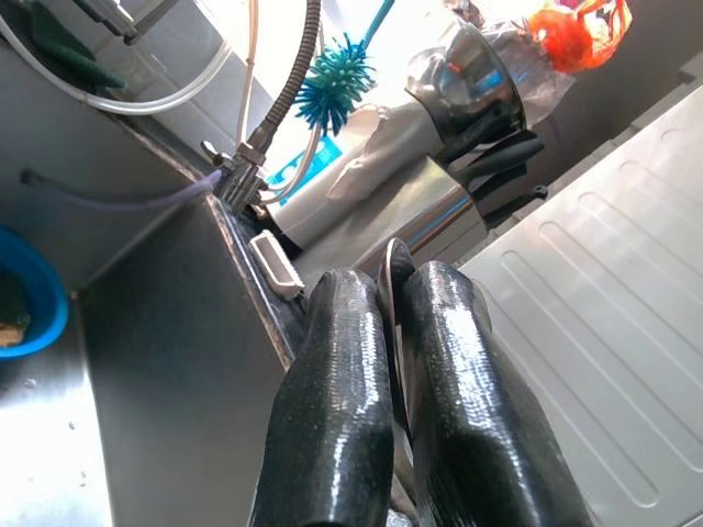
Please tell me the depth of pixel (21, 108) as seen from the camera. 0.386 meters
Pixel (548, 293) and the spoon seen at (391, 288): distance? 0.654 meters
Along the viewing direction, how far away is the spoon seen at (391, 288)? 0.090 meters
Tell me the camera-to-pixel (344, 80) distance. 0.392 meters
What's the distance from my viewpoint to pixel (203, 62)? 0.482 meters
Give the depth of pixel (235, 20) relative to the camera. 0.484 meters
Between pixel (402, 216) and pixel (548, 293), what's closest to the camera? pixel (402, 216)
